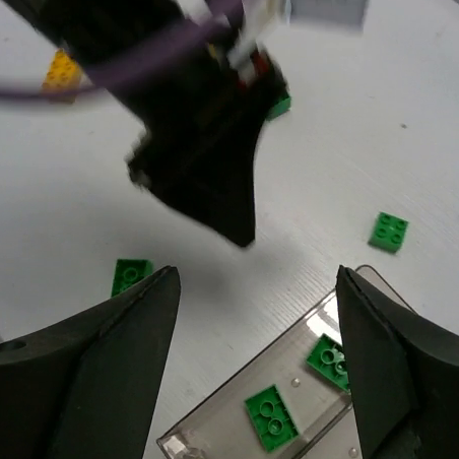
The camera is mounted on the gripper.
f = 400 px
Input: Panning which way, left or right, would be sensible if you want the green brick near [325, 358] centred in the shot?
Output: Right
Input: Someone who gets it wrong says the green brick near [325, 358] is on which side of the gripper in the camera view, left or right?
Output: Left
